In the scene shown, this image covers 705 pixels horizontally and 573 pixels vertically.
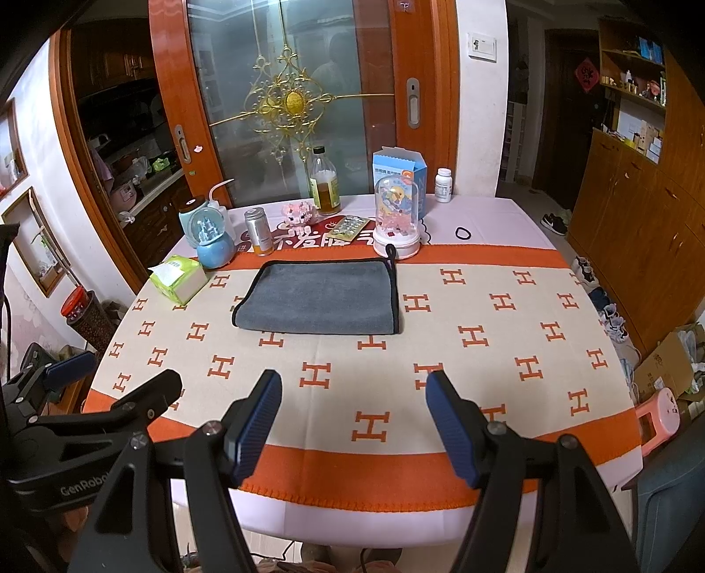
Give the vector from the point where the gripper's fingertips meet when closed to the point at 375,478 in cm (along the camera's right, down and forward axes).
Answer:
(2.6, 18.6, 16.0)

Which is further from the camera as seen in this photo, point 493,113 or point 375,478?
point 493,113

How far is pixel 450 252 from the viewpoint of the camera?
0.582m

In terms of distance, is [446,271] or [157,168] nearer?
[446,271]

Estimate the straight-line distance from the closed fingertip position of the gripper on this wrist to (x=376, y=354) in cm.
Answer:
29.6

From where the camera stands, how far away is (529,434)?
0.965 ft

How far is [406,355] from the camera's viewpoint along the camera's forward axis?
414mm

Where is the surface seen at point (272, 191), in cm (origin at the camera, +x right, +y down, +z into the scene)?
(-29.8, -40.6, 89.2)

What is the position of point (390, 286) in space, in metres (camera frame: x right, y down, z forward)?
(0.069, -0.030, 0.503)

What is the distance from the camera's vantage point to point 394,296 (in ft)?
1.575

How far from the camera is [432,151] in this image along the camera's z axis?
2.365 ft

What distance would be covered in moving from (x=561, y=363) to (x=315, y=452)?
0.426 m

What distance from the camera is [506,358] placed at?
0.387m

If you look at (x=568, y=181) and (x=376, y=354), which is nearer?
(x=376, y=354)

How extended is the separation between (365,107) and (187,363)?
0.819 m

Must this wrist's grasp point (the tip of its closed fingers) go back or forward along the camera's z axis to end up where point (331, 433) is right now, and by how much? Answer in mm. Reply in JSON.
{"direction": "forward", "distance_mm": 209}

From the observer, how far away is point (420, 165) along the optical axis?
1.871 feet

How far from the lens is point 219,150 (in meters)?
0.738

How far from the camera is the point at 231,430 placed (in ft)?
0.264

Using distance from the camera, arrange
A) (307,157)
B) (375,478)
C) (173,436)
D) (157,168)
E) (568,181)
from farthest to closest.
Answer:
(568,181) > (157,168) > (307,157) > (173,436) > (375,478)

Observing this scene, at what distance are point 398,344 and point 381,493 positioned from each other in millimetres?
233

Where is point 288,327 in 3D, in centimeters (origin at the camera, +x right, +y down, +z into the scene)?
(-11.2, 4.3, 45.5)

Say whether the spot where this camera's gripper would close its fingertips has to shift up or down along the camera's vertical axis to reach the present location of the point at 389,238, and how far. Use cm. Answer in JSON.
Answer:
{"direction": "up", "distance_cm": 17.3}

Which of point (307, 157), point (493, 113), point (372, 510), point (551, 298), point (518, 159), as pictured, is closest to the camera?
point (372, 510)

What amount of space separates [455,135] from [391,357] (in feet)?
2.256

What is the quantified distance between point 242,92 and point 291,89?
0.170 meters

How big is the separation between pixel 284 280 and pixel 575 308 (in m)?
0.630
